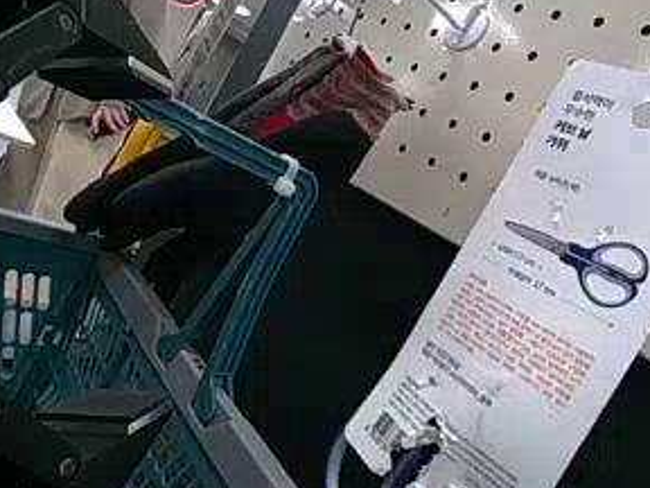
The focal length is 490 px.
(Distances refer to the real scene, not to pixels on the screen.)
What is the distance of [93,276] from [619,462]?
1.091ft

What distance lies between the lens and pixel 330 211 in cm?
38.8

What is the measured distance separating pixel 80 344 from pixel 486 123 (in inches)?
11.89

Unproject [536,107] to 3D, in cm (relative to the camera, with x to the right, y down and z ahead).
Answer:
(12.7, -8.3, 28.1)

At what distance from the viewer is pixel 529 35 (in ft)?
0.971

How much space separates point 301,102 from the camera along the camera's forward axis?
10.43 inches

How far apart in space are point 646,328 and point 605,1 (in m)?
0.216

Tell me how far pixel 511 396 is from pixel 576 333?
0.032 m

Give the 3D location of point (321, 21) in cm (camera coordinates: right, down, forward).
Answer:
(-0.2, -20.2, 44.7)

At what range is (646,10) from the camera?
0.816 feet

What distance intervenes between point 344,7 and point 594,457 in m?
0.392

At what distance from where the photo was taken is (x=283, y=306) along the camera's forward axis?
38.6 centimetres

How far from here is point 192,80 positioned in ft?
1.306

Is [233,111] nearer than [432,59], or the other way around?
[233,111]

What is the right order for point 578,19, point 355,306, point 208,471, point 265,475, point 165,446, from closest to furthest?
1. point 265,475
2. point 208,471
3. point 165,446
4. point 578,19
5. point 355,306

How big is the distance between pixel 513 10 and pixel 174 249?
0.920 feet

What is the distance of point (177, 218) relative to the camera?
0.311 metres

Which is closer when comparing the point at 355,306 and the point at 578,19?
the point at 578,19

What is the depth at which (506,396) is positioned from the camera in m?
0.167

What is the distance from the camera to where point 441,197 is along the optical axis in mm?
312

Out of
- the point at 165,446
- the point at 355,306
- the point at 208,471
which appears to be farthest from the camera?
the point at 355,306

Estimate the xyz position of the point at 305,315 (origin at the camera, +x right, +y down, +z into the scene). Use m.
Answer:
(-0.013, 0.052, 0.368)

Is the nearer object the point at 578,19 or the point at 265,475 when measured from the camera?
the point at 265,475
